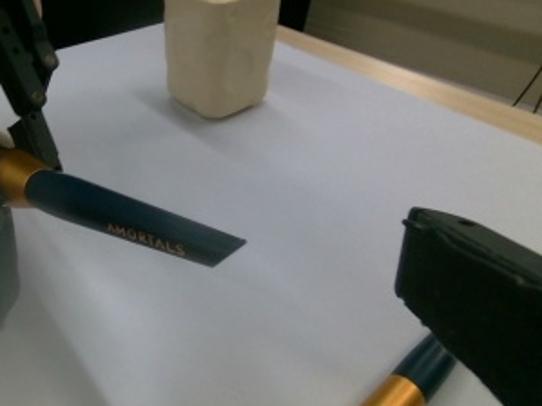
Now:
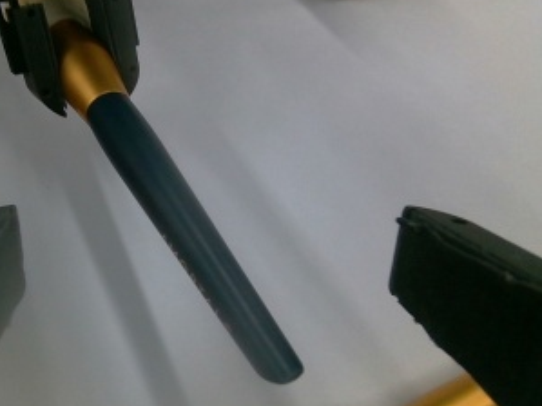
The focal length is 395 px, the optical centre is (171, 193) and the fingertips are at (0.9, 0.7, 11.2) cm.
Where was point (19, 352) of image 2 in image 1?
out of view
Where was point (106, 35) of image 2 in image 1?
[29, 144]
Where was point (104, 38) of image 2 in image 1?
[28, 148]
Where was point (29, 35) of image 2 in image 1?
out of view
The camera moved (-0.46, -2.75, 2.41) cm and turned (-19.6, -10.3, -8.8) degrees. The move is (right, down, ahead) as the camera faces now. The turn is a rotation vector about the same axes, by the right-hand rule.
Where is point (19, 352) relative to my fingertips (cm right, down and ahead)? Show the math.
Same point in image 1: out of view, so can't triangulate
Estimated depth ≈ 17.7 cm
Right of the camera = (x − centre x) × depth / focal length = (19 − 171) × 17.7 / 395 = -6.8 cm
Down from the camera = (y − centre y) × depth / focal length = (352 − 193) × 17.7 / 395 = 7.1 cm
From the fingertips = (right, down, depth) − fingertips = (-6.8, 7.1, 17.7) − (0.9, 0.7, 11.2) = (-7.7, 6.4, 6.5) cm
If I closed now, would that point be between the fingertips? no
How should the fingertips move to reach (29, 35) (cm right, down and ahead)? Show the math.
Same point in image 1: out of view, so can't triangulate
Estimated depth ≈ 13.5 cm
Right of the camera = (x − centre x) × depth / focal length = (29 − 171) × 13.5 / 395 = -4.9 cm
Down from the camera = (y − centre y) × depth / focal length = (35 − 193) × 13.5 / 395 = -5.4 cm
From the fingertips = (right, down, depth) − fingertips = (-4.9, -5.4, 13.5) − (0.9, 0.7, 11.2) = (-5.8, -6.1, 2.3) cm
If I closed now, would that point be between the fingertips? no
